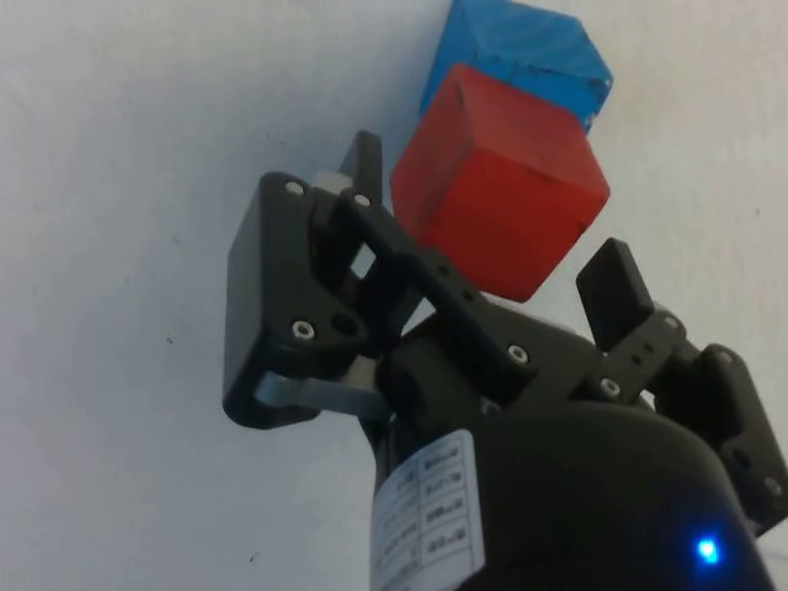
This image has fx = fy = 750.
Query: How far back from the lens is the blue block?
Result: 250mm
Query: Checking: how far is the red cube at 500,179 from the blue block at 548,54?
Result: 62mm
